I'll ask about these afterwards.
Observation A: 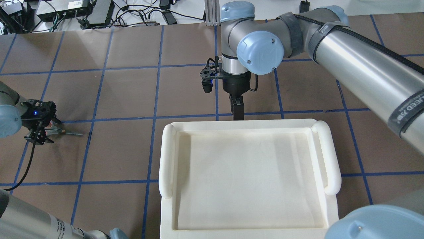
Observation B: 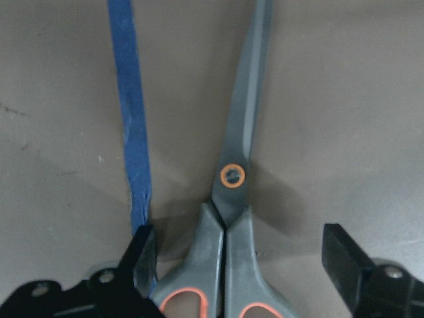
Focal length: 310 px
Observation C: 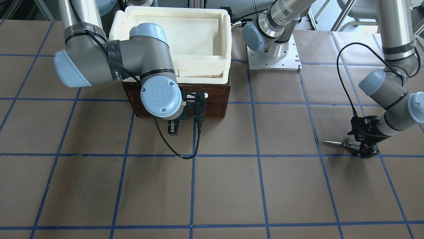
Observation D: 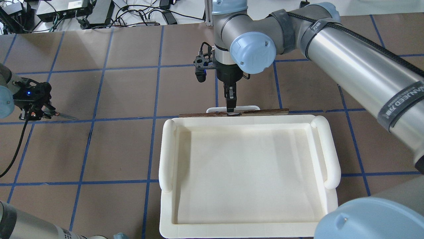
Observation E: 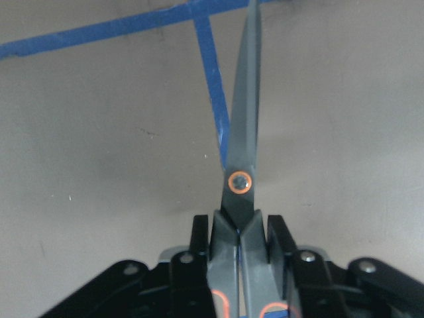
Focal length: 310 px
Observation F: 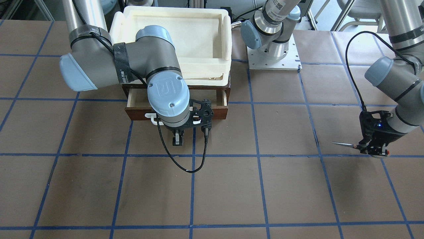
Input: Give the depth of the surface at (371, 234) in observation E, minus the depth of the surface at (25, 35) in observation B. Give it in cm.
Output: 10.7
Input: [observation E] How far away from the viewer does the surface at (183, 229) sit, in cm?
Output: 23.1
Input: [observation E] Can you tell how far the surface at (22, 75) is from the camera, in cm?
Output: 20.2
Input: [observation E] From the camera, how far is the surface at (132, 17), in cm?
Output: 19.2
